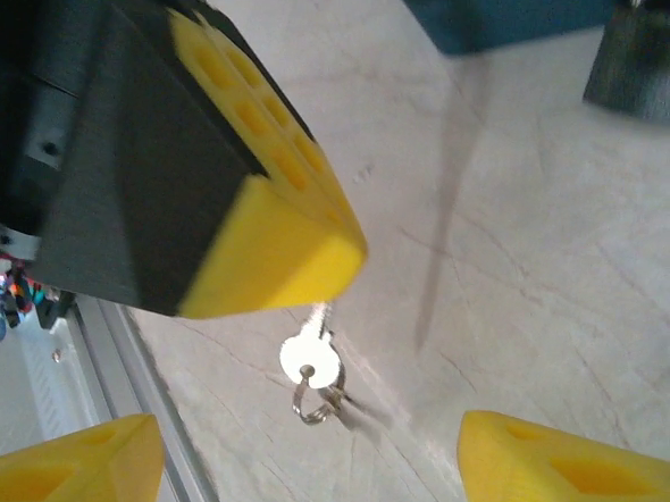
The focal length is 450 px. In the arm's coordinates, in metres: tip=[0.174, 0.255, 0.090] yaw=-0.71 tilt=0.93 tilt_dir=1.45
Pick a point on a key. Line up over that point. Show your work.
Key: pixel (309, 356)
Going straight down, the gripper lands at: (448, 417)
Error right in the picture ≈ -0.014 m
Error up in the picture ≈ 0.018 m
Picture right, in the arm's axes = (cos(yaw), sin(yaw)) = (cos(-0.71), sin(-0.71)) = (0.758, -0.652)
Picture up, in the arm's axes = (-sin(yaw), cos(yaw)) = (0.652, 0.758)
Move = error right * picture right + error up * picture up = -0.014 * (0.758, -0.652) + 0.018 * (0.652, 0.758) = (0.001, 0.023) m
Goal = tip + move = (0.174, 0.255) + (0.001, 0.023) = (0.175, 0.278) m
Distance to move = sqrt(0.001^2 + 0.023^2) = 0.023 m
Lined up to begin with (within 0.02 m)? 0.023 >= 0.02, so no
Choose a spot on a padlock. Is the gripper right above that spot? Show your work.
Padlock: pixel (630, 63)
Going straight down, the gripper lands at: (448, 417)
Error right in the picture ≈ 0.069 m
Error up in the picture ≈ 0.100 m
Picture right, in the arm's axes = (cos(yaw), sin(yaw)) = (cos(-0.71), sin(-0.71)) = (0.758, -0.652)
Picture up, in the arm's axes = (-sin(yaw), cos(yaw)) = (0.652, 0.758)
Move = error right * picture right + error up * picture up = 0.069 * (0.758, -0.652) + 0.100 * (0.652, 0.758) = (0.118, 0.031) m
Goal = tip + move = (0.174, 0.255) + (0.118, 0.031) = (0.292, 0.286) m
Distance to move = sqrt(0.118^2 + 0.031^2) = 0.122 m
Lined up (within 0.02 m)? 0.122 >= 0.02, so no
